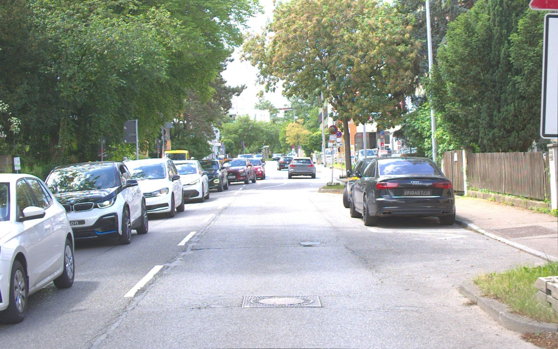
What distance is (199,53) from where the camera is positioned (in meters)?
49.6

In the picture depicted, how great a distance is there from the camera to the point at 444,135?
34530 mm

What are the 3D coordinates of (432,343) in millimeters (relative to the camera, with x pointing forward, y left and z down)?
(8045, -1256, 1379)

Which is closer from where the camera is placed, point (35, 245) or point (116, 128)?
point (35, 245)

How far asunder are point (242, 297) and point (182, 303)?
681mm

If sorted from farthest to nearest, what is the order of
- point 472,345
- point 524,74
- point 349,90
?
point 349,90, point 524,74, point 472,345

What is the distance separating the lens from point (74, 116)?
4137cm

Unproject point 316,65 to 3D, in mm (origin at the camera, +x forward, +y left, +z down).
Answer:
(39471, -1571, -4140)

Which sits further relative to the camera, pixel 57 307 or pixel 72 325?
pixel 57 307

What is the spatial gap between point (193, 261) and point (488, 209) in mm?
11700

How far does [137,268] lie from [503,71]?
1753 cm

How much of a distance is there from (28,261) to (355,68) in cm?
2921

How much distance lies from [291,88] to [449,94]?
12.4 metres

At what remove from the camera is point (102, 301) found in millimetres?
10944

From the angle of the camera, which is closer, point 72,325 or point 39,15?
point 72,325

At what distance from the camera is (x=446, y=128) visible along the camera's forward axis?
35.2 meters

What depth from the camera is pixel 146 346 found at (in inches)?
321

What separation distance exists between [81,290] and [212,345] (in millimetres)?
4310

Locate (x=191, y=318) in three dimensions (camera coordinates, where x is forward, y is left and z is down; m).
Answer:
(9.52, 0.81, 1.40)

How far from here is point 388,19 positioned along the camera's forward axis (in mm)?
37203

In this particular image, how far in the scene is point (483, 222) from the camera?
820 inches

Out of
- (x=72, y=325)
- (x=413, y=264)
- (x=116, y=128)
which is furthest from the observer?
(x=116, y=128)

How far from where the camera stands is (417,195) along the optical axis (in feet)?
66.1
